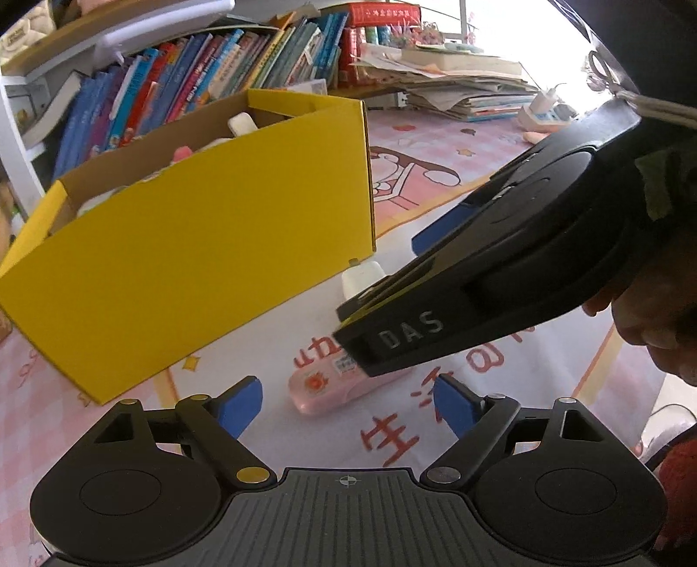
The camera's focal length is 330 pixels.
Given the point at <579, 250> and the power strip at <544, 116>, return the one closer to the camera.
The point at <579, 250>
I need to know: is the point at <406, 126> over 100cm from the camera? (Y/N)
N
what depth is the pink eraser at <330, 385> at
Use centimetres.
~15.6cm
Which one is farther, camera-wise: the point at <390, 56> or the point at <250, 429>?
The point at <390, 56>
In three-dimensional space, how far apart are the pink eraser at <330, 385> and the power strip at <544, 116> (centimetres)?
~58.0cm
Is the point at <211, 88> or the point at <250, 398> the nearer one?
The point at <250, 398>
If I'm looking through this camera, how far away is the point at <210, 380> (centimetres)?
~18.4cm
